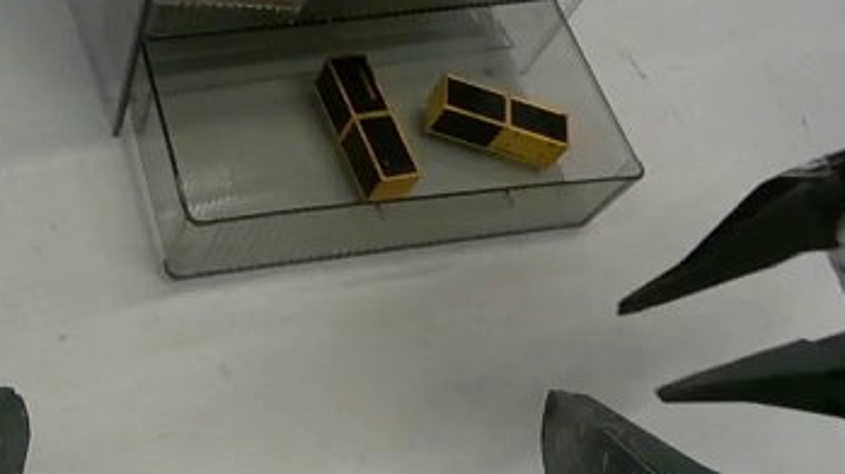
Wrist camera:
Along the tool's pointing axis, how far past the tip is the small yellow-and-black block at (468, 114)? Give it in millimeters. 303 millimeters
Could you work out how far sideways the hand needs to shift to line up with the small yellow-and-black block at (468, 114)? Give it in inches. right by 3.2 inches
